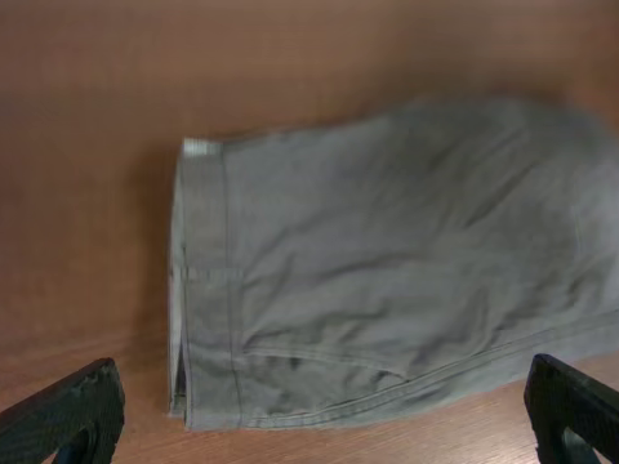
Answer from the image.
How far does the camera sit from the spot at pixel 87,414?
(1) 31.9 centimetres
(2) 8.4 centimetres
(3) 16.3 centimetres
(4) 4.3 centimetres
2
Depth estimate for the spot at pixel 608,241, please.
(1) 73.0 centimetres
(2) 128.8 centimetres
(3) 23.4 centimetres
(4) 41.4 centimetres
4
dist the spot at pixel 504,112 to the spot at pixel 353,154?
(1) 39.8 centimetres
(2) 18.3 centimetres
2
Depth comparison between the spot at pixel 511,423 and the spot at pixel 307,25: which is farther?
(1) the spot at pixel 511,423
(2) the spot at pixel 307,25
2
Which of the two, the spot at pixel 353,154 or the spot at pixel 250,410, is further from the camera?
(1) the spot at pixel 353,154
(2) the spot at pixel 250,410
1
Depth reading at the spot at pixel 504,112?
(1) 86.2 centimetres
(2) 44.7 centimetres
2
